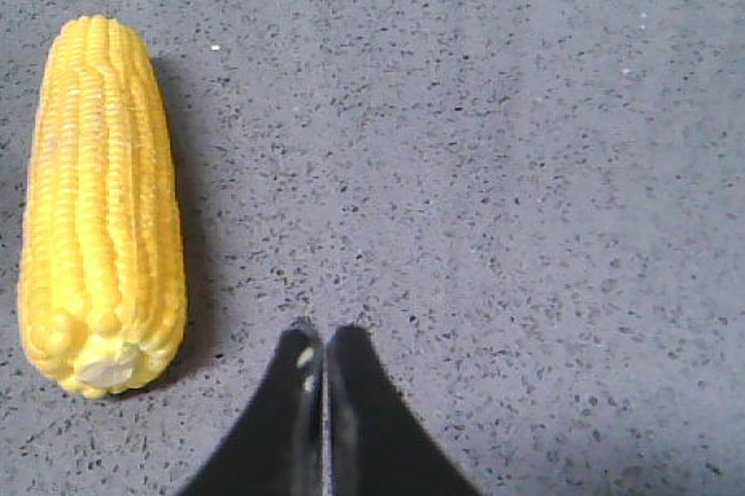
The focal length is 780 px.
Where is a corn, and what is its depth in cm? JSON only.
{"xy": [101, 283], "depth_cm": 22.8}
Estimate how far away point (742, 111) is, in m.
0.306
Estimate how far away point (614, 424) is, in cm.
23.4
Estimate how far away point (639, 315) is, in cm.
25.6
